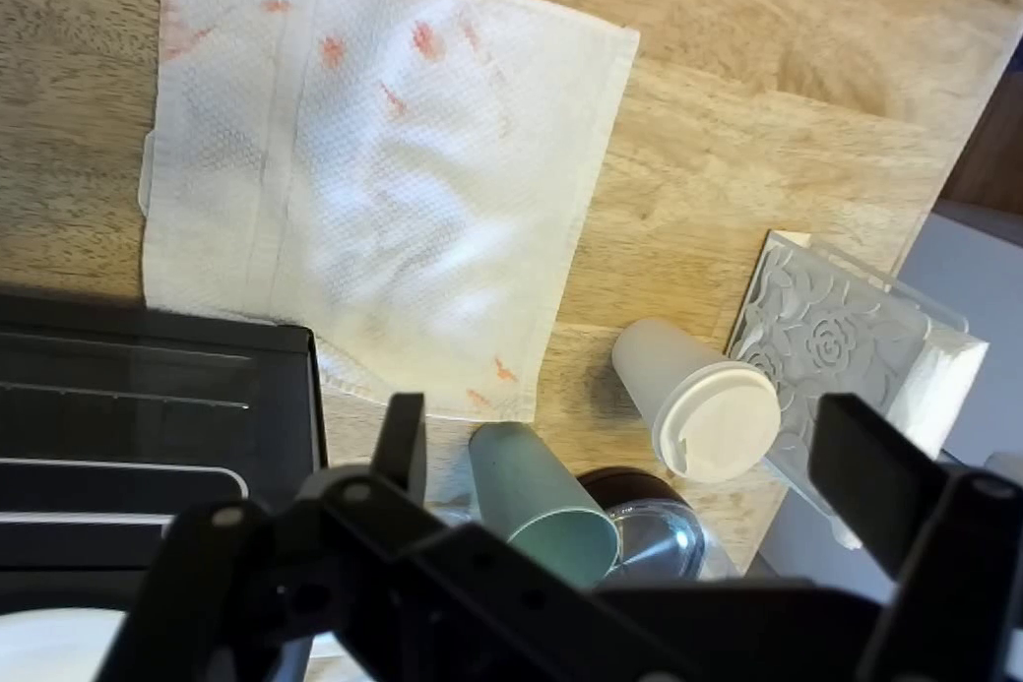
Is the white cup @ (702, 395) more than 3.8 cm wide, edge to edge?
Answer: Yes.
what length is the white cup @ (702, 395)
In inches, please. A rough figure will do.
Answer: 5 in.
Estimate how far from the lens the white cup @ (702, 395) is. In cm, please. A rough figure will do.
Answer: 46 cm.
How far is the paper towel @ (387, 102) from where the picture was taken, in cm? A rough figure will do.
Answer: 42 cm.
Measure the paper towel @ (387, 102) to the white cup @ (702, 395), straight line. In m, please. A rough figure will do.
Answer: 0.26 m.
